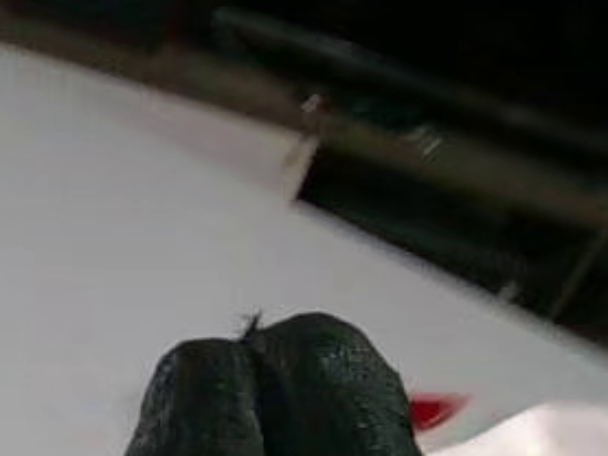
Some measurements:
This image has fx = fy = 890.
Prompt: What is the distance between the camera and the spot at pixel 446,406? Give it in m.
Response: 0.376 m.

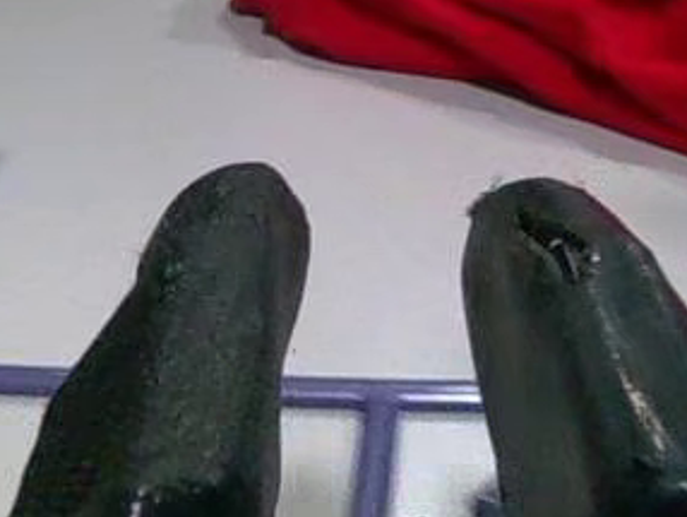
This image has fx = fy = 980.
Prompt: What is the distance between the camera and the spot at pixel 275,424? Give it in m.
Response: 0.072 m.

